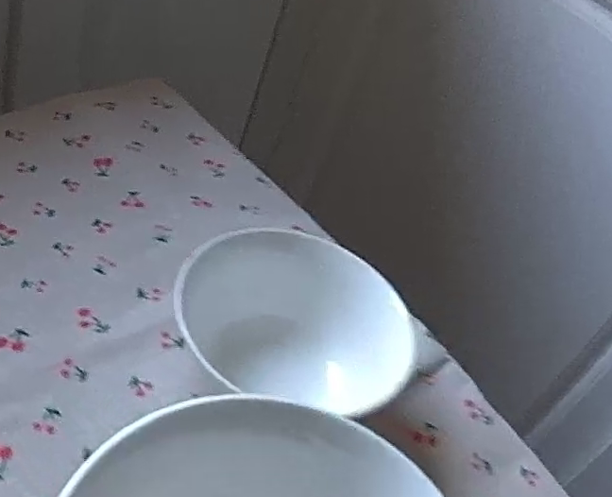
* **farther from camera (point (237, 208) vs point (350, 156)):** point (350, 156)
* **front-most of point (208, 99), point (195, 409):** point (195, 409)
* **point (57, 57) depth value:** 687 millimetres
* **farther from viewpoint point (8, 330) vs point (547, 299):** point (547, 299)
